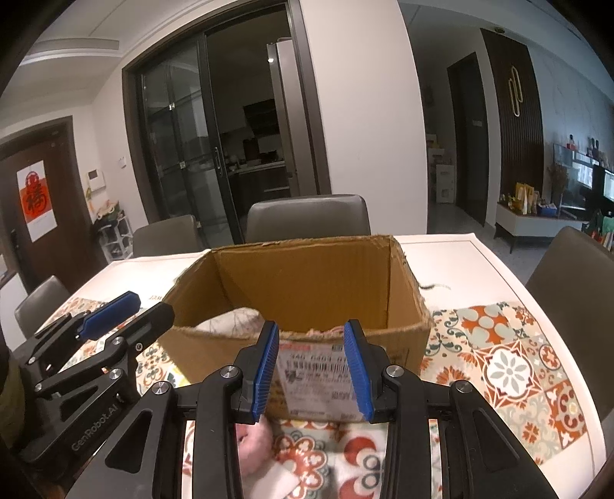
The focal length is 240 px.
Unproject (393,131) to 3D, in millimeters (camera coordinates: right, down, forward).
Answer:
(456, -732, 1104)

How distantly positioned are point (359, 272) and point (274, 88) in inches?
63.14

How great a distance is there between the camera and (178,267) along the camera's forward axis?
63.1 centimetres

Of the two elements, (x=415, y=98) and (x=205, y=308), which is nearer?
(x=205, y=308)

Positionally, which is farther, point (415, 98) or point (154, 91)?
point (154, 91)

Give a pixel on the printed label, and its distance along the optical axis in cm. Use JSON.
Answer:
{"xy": [313, 378], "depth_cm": 16.2}

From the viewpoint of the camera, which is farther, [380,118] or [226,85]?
[226,85]

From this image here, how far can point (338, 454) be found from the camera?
0.18 metres

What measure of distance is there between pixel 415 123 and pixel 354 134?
0.36 metres

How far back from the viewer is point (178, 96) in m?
1.21

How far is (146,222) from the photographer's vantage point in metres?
1.65

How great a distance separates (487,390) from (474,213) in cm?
301.6

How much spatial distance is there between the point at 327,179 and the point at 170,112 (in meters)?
1.32

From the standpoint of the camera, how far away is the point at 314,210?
2.109 ft

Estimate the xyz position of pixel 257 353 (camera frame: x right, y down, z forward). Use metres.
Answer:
(-0.022, 0.037, 0.093)

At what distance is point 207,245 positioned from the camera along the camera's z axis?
182.0 cm

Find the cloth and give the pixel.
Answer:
(510,369)

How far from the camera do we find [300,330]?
33.0 centimetres

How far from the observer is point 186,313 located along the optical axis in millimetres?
229
